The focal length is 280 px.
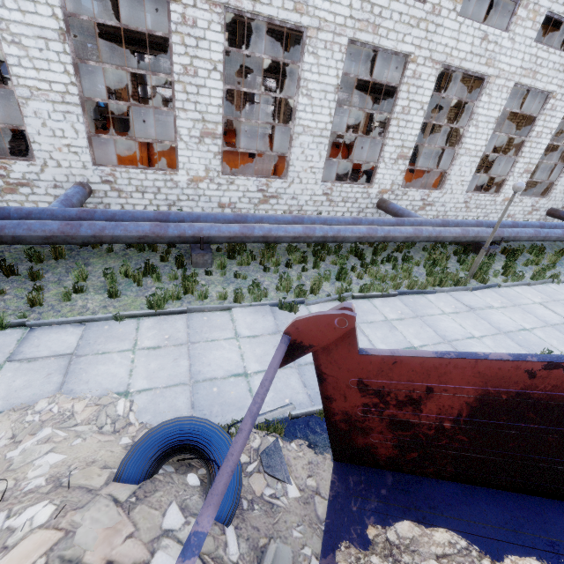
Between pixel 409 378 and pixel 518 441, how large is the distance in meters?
0.89

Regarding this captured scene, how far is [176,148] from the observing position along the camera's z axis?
1062 cm

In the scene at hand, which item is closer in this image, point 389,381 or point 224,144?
point 389,381

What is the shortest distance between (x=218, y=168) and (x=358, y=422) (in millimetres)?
11036

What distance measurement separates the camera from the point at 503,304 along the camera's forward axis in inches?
354

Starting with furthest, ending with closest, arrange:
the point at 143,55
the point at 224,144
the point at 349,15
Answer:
the point at 143,55, the point at 224,144, the point at 349,15

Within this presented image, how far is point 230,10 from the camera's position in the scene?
9.06 meters

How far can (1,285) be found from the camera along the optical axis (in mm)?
6582

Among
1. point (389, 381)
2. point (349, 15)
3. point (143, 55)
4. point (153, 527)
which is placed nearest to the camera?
point (389, 381)

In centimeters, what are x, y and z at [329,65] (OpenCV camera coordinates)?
(177, -812, 1059)

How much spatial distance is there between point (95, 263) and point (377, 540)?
871 centimetres

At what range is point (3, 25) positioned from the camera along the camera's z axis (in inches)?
305

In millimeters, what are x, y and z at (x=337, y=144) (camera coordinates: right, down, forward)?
(5200, -13021, 26625)

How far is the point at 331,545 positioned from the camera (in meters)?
2.21

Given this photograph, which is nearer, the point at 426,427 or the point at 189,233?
the point at 426,427

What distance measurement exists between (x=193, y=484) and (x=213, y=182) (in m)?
10.6

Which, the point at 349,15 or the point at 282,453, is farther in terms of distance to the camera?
the point at 349,15

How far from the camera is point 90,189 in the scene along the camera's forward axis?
33.4ft

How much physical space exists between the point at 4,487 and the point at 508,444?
15.6 feet

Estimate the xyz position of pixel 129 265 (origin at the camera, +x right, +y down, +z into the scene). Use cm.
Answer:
(-395, -42, 729)

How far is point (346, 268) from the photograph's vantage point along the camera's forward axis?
30.6 ft

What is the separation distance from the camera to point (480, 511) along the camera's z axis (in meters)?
2.21

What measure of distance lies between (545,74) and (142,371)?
2086 centimetres
